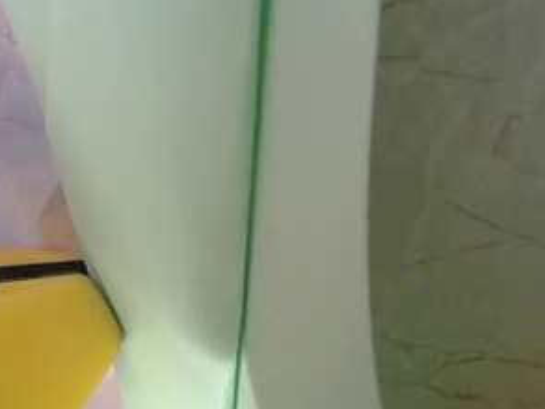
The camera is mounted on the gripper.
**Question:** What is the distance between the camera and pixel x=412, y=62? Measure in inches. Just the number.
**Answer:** 3.0

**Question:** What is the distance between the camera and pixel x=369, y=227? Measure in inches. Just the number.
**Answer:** 3.5

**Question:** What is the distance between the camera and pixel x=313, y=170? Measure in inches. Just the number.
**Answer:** 3.5

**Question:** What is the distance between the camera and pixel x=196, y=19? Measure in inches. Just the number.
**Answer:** 3.6

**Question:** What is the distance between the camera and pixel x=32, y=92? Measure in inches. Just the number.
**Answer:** 5.1

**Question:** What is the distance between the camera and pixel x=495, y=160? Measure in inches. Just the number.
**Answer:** 2.9

